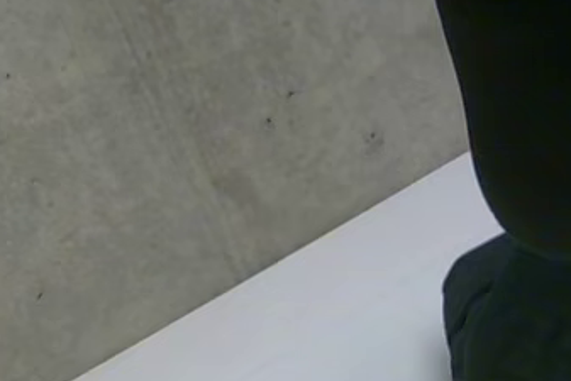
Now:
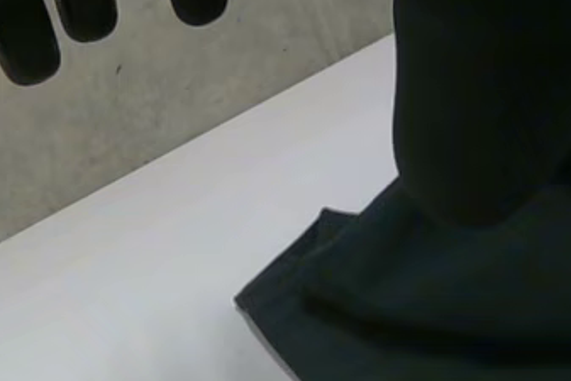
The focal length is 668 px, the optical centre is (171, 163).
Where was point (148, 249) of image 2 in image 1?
out of view
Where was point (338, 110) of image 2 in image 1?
[242, 351]
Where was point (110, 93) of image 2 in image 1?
[32, 318]
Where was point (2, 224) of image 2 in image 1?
out of view
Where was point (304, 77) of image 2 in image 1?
[215, 294]
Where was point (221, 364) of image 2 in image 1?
out of view
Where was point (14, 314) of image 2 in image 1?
out of view
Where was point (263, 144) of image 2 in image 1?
out of view
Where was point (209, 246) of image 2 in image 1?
out of view
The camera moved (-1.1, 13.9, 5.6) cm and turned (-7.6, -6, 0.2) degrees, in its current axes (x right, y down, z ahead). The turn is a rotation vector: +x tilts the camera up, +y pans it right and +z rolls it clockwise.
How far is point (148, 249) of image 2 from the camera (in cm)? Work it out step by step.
In image 1: out of view, so can't triangulate
Depth ≈ 50.7 cm
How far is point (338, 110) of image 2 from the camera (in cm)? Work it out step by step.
In image 1: (242, 351)
Lens distortion: small
Without the rotation = (242, 351) rotated by (7.6, 6, -0.2) degrees = (311, 260)
Shift in y = 260 − 110 = 150 px
Pixels from centre = 260 − 163 = 97 px
Depth = (focal length × move down − pixels from centre × move ahead) ÷ shift = (668 × 13.9 − 97 × 5.6) ÷ 150 = (9285.2 − 543.2) ÷ 150 = 8742 ÷ 150 = 58.3 cm
